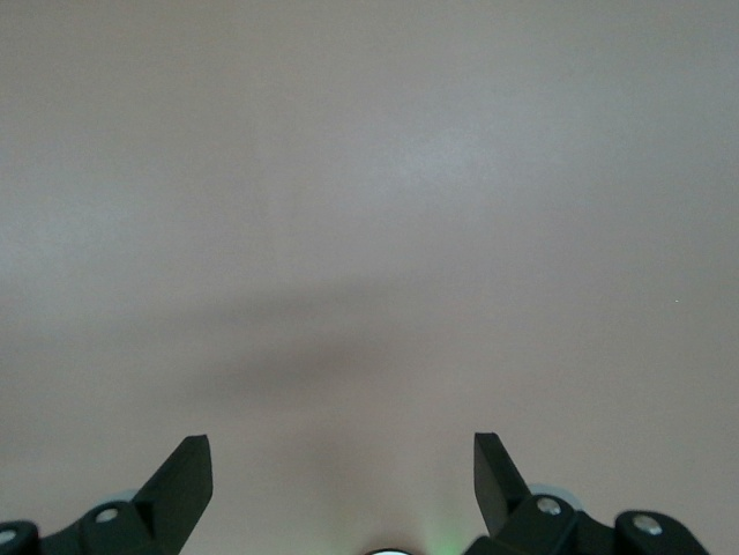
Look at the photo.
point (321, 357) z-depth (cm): 67.8
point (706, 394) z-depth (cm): 66.9
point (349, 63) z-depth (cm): 61.8
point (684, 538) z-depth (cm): 9.0
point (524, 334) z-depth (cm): 66.6
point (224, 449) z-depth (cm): 69.8
